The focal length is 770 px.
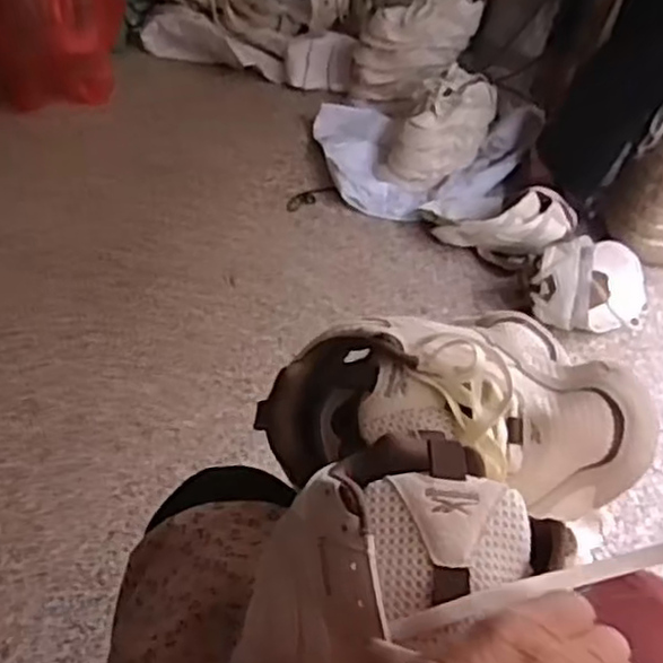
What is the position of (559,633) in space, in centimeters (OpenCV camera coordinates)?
(8.1, 10.9, 27.3)

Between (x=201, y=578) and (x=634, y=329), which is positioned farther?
(x=634, y=329)

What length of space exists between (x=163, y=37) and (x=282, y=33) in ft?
0.914

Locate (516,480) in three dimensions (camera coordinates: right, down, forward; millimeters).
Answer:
(101, 84, 433)

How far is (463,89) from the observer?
158.8 cm

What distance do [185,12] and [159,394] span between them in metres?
1.062

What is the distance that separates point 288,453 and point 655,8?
126.5 centimetres

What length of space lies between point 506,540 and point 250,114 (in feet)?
4.985

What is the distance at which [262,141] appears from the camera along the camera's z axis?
65.63 inches

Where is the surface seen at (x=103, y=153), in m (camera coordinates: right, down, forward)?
(-0.465, -0.351, 1.590)

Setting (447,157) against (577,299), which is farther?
(447,157)

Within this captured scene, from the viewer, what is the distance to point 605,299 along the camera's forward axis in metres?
1.371

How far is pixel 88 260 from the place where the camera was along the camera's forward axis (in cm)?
132.1

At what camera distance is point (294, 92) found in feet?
6.000

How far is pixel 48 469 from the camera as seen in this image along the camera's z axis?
1003mm

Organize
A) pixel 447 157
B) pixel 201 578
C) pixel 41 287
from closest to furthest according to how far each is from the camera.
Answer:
pixel 201 578 < pixel 41 287 < pixel 447 157

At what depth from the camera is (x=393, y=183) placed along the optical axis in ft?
5.194

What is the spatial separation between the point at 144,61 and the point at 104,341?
89.4cm

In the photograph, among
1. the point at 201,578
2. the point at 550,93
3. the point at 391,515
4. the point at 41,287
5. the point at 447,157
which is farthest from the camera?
the point at 550,93

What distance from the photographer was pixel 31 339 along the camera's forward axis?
1.152 meters

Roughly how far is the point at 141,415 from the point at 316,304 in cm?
38.2

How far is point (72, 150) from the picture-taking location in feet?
5.158

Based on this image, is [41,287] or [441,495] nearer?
[441,495]
